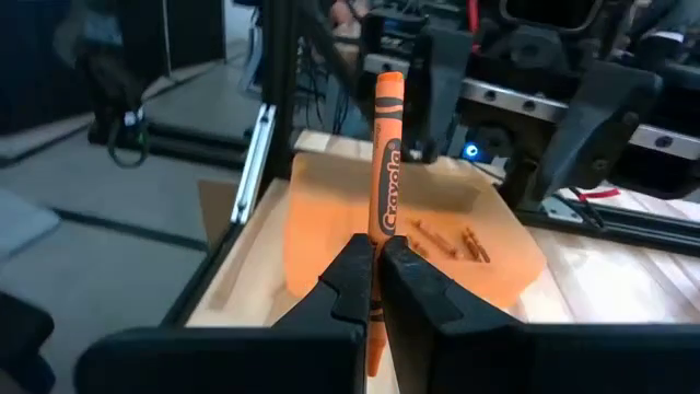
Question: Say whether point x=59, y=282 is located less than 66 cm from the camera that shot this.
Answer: No.

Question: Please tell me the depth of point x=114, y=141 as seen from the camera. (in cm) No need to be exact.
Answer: Roughly 50 cm.

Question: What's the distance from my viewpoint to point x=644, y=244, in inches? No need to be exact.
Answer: Roughly 20 in.

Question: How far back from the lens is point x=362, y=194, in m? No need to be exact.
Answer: Roughly 0.48 m.

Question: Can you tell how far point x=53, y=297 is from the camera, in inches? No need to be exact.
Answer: Roughly 47 in.

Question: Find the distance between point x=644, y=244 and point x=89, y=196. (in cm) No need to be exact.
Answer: Roughly 202 cm.

